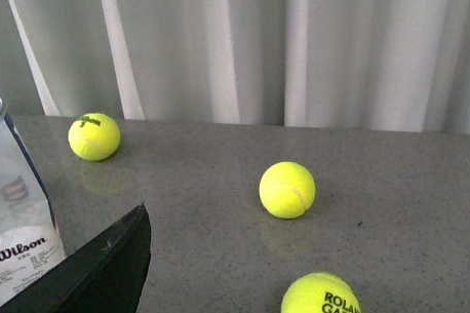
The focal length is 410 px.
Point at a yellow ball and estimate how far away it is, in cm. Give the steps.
Location: (93, 133)
Edges: (76, 154), (112, 119)
Span in pixels = √((112 - 76)² + (154 - 119)²) = 50 px
True span ≈ 6.9 cm
Depth = focal length · true span / span in pixels = 410 · 6.9 / 50 = 56.6 cm
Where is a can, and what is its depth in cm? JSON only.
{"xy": [5, 231], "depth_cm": 28.6}
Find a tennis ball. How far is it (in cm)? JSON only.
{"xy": [319, 310], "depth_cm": 32.3}
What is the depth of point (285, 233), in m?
0.476
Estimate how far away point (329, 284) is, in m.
0.341
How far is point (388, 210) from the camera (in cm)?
51.1
